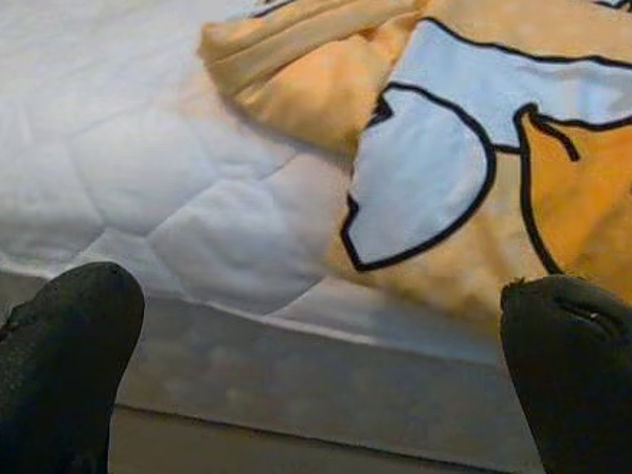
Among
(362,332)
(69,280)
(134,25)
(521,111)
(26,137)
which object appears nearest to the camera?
(69,280)

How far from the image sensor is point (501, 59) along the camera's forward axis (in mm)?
399

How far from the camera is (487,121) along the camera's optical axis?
37.0 cm

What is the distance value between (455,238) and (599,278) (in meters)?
0.08

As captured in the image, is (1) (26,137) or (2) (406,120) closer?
(2) (406,120)

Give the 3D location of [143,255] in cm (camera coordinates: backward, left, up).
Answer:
(-48.5, 14.5, -1.6)

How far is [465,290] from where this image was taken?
0.35m

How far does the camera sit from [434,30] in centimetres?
41.4

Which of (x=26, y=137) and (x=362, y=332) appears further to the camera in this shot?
(x=26, y=137)

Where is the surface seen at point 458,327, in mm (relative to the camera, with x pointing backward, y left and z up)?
(-423, -101, -65)

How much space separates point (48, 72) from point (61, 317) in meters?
0.61

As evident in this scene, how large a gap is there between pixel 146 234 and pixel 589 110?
33.1 centimetres

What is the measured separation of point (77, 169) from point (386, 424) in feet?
1.18

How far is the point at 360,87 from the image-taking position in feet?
1.36

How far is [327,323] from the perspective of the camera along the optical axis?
1.498 ft

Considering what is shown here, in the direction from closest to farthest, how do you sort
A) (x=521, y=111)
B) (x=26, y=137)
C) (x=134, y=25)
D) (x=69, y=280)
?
(x=69, y=280) < (x=521, y=111) < (x=26, y=137) < (x=134, y=25)

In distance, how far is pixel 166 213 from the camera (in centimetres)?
46.8

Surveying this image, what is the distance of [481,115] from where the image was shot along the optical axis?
1.221ft

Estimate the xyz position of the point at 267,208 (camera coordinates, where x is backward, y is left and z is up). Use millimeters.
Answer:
(-446, 37, 21)

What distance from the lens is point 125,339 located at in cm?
9.1

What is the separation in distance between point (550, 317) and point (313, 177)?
35.7 cm

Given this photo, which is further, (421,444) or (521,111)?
(421,444)

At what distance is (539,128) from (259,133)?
205mm
